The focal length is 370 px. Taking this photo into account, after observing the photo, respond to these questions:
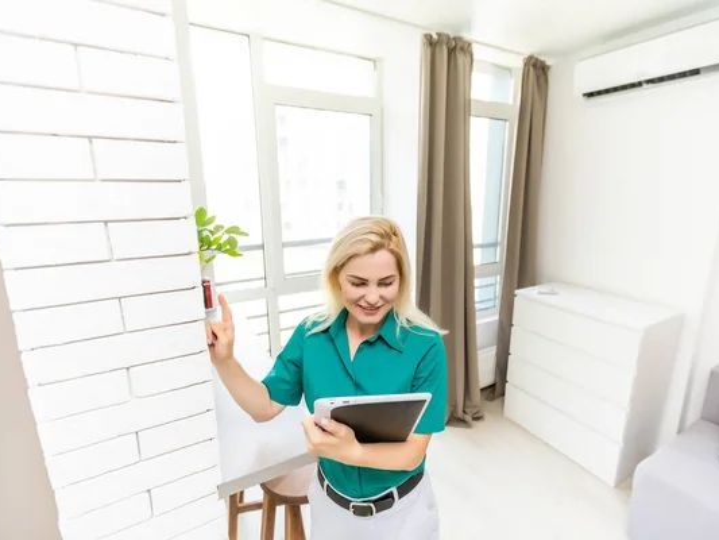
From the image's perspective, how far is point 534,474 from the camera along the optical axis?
2.02m

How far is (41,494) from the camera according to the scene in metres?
0.67

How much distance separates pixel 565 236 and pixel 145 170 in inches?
103

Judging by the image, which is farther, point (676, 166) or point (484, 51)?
point (484, 51)

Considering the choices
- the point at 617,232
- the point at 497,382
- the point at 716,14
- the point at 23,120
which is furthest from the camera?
the point at 497,382

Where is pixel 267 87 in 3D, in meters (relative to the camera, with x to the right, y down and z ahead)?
(-0.48, -0.96, 1.94)

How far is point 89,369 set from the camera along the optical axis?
1.75ft

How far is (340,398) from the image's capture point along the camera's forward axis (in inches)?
26.2

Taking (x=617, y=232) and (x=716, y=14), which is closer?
(x=716, y=14)

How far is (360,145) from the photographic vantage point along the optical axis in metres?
2.36

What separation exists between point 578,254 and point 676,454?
1252 millimetres

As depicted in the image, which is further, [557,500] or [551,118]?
[551,118]

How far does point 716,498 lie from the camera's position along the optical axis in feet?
4.38

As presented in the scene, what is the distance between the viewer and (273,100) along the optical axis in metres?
1.96

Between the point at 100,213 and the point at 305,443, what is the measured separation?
675mm

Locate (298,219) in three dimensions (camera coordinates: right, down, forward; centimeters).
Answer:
(-36, -31, 223)

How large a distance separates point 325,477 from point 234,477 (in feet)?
0.93

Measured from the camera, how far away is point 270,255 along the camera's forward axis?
214 centimetres

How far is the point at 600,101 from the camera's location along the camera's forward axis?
2143 millimetres

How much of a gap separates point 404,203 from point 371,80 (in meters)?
0.80

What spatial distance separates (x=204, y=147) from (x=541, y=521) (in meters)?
2.47

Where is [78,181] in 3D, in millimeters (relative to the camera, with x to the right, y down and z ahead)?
(-358, -113, 485)

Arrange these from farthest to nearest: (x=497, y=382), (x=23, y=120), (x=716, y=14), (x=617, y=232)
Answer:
(x=497, y=382) > (x=617, y=232) > (x=716, y=14) > (x=23, y=120)
